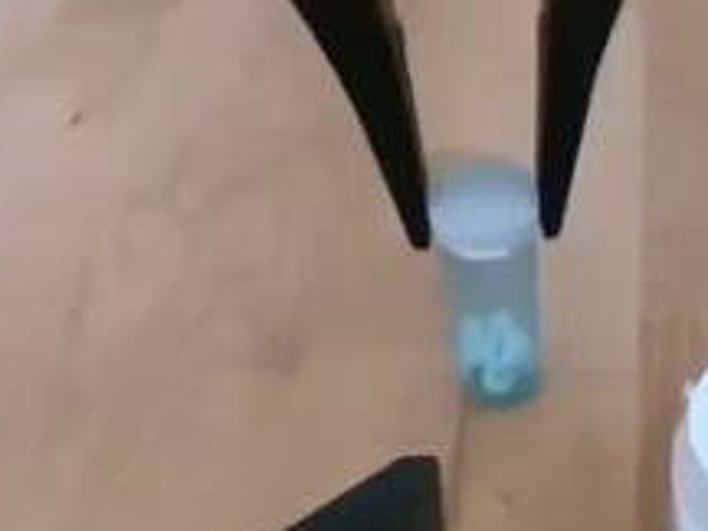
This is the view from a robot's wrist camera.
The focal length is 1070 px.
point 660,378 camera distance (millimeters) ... 276
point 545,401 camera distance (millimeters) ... 277
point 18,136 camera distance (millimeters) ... 403
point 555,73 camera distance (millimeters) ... 229
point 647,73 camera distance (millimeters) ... 381
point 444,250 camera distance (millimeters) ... 243
